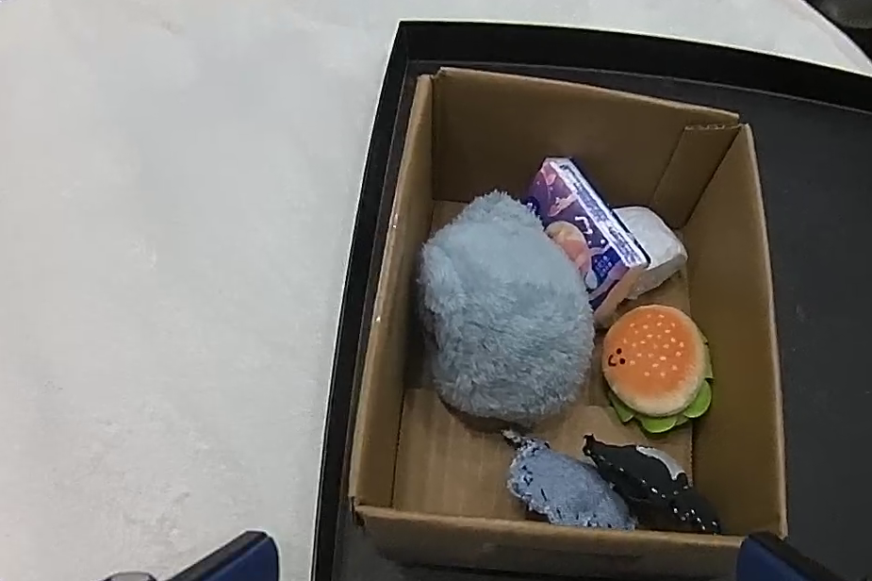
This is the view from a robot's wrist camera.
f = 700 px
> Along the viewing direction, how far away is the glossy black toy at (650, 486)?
26.9 centimetres
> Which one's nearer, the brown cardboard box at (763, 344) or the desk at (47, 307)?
the brown cardboard box
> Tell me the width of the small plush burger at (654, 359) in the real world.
5.0 centimetres
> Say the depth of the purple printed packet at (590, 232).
31.1 centimetres
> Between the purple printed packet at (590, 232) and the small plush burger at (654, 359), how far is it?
6.4 centimetres
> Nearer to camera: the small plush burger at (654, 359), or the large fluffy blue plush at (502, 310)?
the large fluffy blue plush
